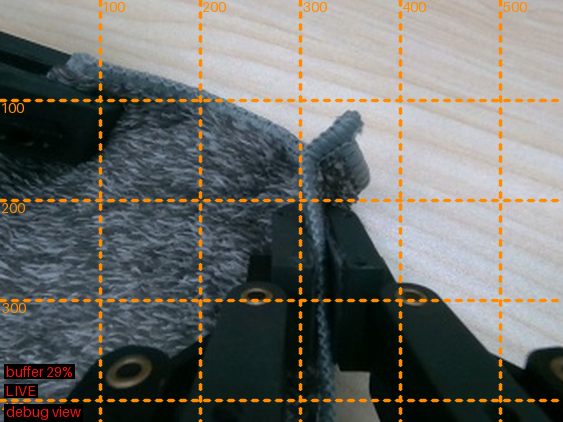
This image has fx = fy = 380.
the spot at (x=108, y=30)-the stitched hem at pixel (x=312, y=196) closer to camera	The stitched hem at pixel (x=312, y=196)
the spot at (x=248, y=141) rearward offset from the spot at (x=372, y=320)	3.1cm
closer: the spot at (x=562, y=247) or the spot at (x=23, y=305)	The spot at (x=23, y=305)
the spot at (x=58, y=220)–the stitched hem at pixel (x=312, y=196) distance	6.6cm
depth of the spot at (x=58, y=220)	9.7cm
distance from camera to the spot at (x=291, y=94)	14.1cm
